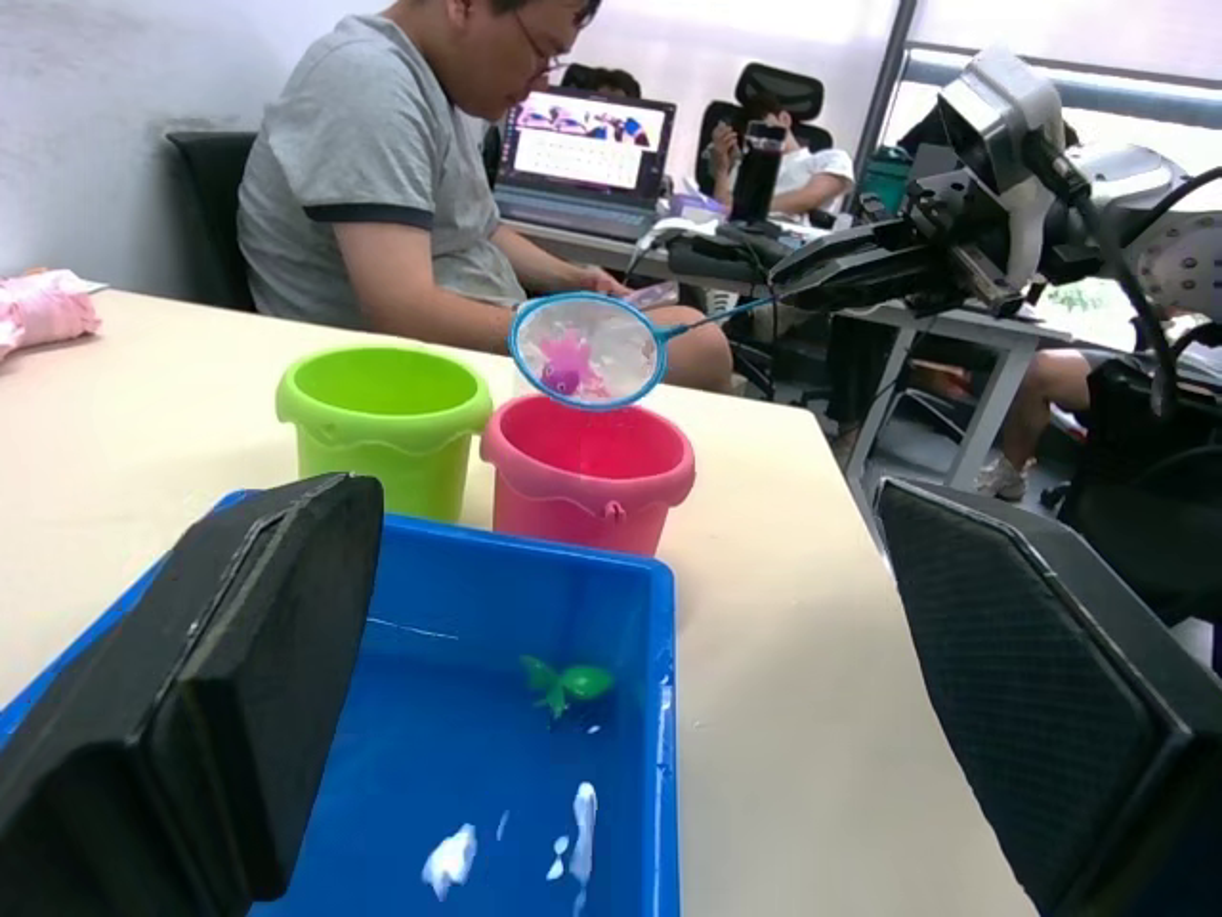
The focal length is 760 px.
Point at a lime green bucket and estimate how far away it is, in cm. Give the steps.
Pixel: (367, 421)
Endpoints: (277, 391), (468, 450)
Size in pixels = √((468 - 277)² + (450 - 391)²) = 200 px
Physical size ≈ 10.9 cm
Distance from the camera = focal length · physical size / size in pixels = 760 · 10.9 / 200 = 41.4 cm
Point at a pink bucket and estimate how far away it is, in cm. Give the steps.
Pixel: (575, 482)
Endpoints: (483, 457), (690, 488)
Size in pixels = √((690 - 483)² + (488 - 457)²) = 209 px
Physical size ≈ 11.4 cm
Distance from the camera = focal length · physical size / size in pixels = 760 · 11.4 / 209 = 41.5 cm
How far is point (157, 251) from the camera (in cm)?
87.5
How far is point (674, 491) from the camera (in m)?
0.400
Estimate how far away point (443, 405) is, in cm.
48.8
